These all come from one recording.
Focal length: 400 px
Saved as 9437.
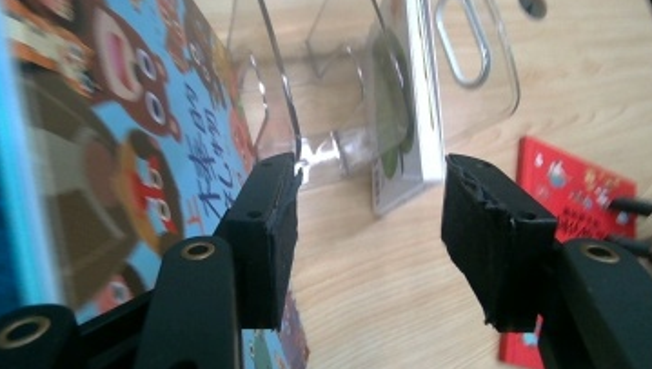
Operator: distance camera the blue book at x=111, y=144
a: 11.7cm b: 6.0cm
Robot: a: 11.7cm
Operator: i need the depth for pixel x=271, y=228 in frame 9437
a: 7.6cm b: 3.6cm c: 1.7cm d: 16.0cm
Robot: a: 7.6cm
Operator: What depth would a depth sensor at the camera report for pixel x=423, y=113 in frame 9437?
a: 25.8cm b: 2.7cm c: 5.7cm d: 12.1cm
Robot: a: 25.8cm
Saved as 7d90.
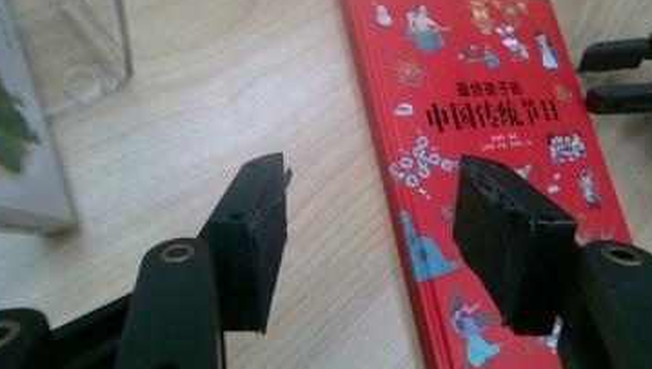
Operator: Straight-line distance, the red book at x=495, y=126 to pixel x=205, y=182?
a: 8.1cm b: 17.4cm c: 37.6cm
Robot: b: 17.4cm
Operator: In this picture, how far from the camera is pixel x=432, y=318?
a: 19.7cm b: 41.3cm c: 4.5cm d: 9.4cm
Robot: a: 19.7cm
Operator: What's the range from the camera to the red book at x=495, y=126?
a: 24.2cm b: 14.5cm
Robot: a: 24.2cm
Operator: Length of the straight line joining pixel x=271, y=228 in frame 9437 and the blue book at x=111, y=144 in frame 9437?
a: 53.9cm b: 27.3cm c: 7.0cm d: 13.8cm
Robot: c: 7.0cm
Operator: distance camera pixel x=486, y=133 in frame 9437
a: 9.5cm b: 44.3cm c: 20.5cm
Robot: b: 44.3cm
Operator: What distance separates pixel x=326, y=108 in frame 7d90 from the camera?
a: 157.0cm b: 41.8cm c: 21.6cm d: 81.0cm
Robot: c: 21.6cm
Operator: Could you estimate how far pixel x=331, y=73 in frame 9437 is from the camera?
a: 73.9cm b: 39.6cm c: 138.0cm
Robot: b: 39.6cm
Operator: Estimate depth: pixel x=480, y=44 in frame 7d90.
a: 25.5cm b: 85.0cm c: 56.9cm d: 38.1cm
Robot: a: 25.5cm
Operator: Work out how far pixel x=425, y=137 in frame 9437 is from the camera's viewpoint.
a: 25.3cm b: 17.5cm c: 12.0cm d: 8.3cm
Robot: a: 25.3cm
